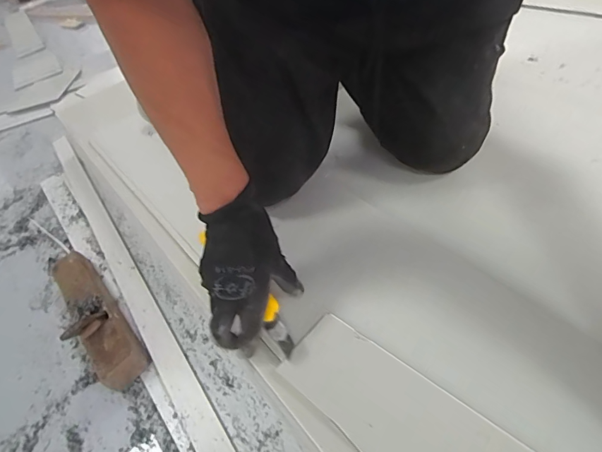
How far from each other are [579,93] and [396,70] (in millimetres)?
354

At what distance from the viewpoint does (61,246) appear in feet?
2.547

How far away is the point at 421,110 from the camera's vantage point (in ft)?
1.669

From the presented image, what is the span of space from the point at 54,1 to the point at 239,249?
2469 millimetres

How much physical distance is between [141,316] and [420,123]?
1.599ft

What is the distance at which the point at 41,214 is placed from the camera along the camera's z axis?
85.1 centimetres

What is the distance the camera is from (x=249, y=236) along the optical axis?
0.394 m

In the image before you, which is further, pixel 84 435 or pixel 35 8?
pixel 35 8

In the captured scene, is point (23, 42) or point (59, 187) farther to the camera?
point (23, 42)

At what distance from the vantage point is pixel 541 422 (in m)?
0.339

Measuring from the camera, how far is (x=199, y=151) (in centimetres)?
36.8

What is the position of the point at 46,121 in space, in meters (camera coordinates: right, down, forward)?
(-0.744, -0.304, 1.149)

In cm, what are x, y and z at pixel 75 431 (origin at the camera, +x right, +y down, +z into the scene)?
(-29.1, 26.5, 51.0)

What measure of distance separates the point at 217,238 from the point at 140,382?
0.966ft

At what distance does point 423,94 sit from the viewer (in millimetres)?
499

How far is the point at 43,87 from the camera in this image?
4.356ft

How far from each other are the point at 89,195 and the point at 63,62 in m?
0.960

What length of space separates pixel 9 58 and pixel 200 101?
1.774m

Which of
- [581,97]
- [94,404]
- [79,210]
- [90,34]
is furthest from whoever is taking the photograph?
[90,34]

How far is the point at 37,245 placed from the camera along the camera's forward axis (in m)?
0.783

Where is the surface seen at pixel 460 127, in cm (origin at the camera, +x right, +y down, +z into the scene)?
(19.5, -12.1, 50.6)

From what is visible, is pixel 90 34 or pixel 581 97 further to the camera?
pixel 90 34

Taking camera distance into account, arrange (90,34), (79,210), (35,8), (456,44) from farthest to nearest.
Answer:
(35,8) > (90,34) > (79,210) > (456,44)
